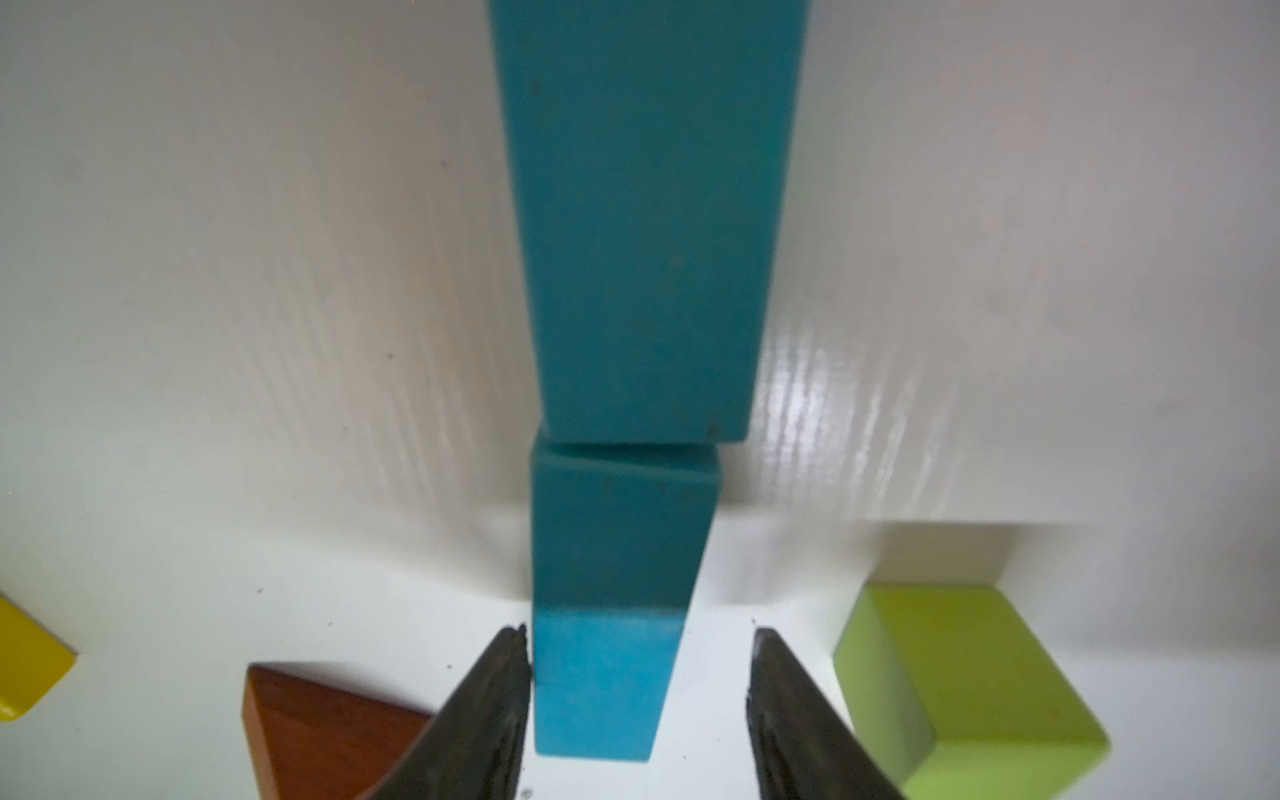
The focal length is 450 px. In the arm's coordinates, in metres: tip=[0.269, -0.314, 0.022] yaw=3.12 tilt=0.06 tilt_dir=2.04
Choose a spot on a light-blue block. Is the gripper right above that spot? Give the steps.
Light-blue block: at (602, 651)
Spot straight below the gripper: (639, 651)
Error right in the image ≈ -0.007 m
Error up in the image ≈ 0.011 m
Image right, in the arm's axes = (cos(yaw), sin(yaw)) = (cos(3.12), sin(3.12)) = (-1.000, 0.022)
Image up, in the arm's axes = (-sin(yaw), cos(yaw)) = (-0.022, -1.000)
Move = error right × image right + error up × image up = -0.007 × (-1.000, 0.022) + 0.011 × (-0.022, -1.000) = (0.007, -0.011) m
New position = tip + move = (0.269, -0.314) + (0.007, -0.011) = (0.276, -0.325) m
Distance to move = √(0.007² + (-0.011)²) = 0.013 m
Lined up (within 0.02 m)? 0.013 < 0.02, so yes
